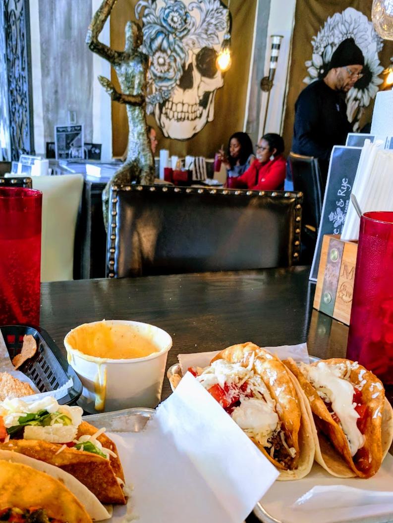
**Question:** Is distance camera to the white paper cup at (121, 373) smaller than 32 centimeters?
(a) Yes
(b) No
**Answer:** b

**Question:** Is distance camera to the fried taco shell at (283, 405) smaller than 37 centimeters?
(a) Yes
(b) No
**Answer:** b

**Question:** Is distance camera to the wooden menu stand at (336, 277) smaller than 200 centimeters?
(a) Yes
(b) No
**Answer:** a

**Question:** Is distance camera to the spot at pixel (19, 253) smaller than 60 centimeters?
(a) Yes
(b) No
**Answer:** b

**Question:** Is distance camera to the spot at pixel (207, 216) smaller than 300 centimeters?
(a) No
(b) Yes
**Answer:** b

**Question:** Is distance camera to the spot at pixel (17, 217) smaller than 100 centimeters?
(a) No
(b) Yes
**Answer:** b

